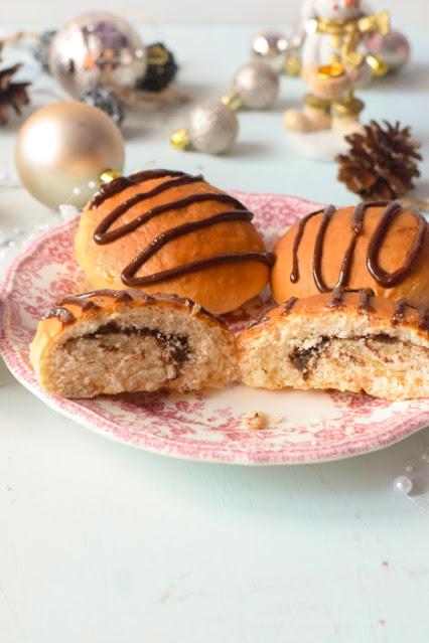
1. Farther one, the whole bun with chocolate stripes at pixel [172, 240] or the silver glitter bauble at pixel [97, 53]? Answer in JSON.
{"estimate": "silver glitter bauble"}
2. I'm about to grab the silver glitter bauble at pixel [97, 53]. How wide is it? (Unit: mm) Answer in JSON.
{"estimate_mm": 62}
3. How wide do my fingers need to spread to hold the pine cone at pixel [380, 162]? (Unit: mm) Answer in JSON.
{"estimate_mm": 48}
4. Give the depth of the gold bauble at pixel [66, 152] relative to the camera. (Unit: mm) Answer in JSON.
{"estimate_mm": 770}
